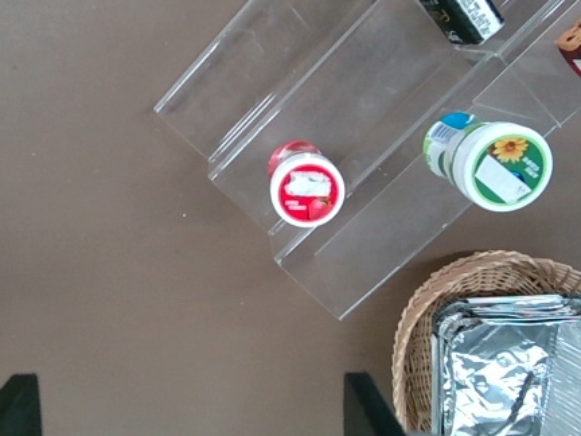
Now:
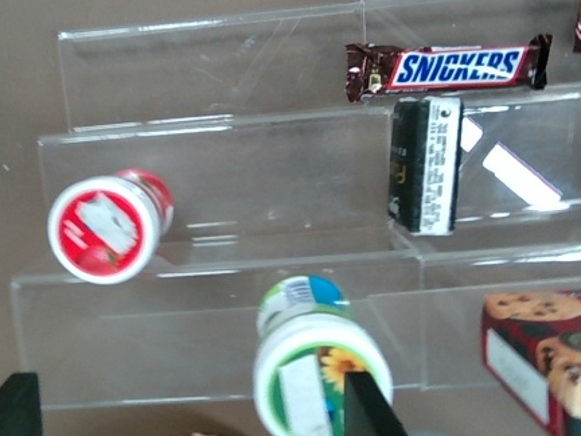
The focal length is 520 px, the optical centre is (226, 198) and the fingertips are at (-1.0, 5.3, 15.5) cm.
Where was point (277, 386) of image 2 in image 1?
[481, 186]
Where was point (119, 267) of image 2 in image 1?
[332, 202]
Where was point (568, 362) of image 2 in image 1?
out of view
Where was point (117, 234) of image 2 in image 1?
[318, 186]
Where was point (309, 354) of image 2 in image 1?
[485, 156]
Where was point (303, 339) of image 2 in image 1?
[475, 152]
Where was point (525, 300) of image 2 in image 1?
out of view
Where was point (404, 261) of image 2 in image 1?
[489, 64]
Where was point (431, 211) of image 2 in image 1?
[481, 22]
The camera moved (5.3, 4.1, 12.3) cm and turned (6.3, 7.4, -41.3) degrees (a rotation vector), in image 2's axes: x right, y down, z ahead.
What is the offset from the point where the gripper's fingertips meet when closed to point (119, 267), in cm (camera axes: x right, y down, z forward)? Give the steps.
Same point in image 1: (332, 202)
Lens distortion: small
Without the rotation = (332, 202) rotated by (-6.3, -7.4, 41.3) degrees = (221, 300)
Shift in x = 221 - 119 = 102 px
Pixels from centre = 221 - 226 = -5 px
Depth = (focal length * move right - pixels from centre * move ahead) / shift = (520 * 5.3 - (-5) * 12.3) / 102 = (2756 - (-61.5)) / 102 = 2817.5 / 102 = 27.6 cm
Right of the camera = (x - centre x) * depth / focal length = (119 - 226) * 27.6 / 520 = -5.7 cm
Down from the camera = (y - centre y) * depth / focal length = (267 - 198) * 27.6 / 520 = 3.7 cm
From the fingertips = (right, down, depth) - fingertips = (-5.7, 3.7, 27.6) - (-1.0, 5.3, 15.5) = (-4.7, -1.6, 12.1) cm
If I closed now, would that point be between the fingertips? no
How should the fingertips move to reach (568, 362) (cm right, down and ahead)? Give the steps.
Same point in image 1: out of view, so can't triangulate
Estimated depth: about 21.1 cm
Right of the camera = (x - centre x) * depth / focal length = (568 - 226) * 21.1 / 520 = 13.9 cm
Down from the camera = (y - centre y) * depth / focal length = (362 - 198) * 21.1 / 520 = 6.7 cm
From the fingertips = (right, down, depth) - fingertips = (13.9, 6.7, 21.1) - (-1.0, 5.3, 15.5) = (14.9, 1.4, 5.6) cm
If I closed now, would that point be between the fingertips? no
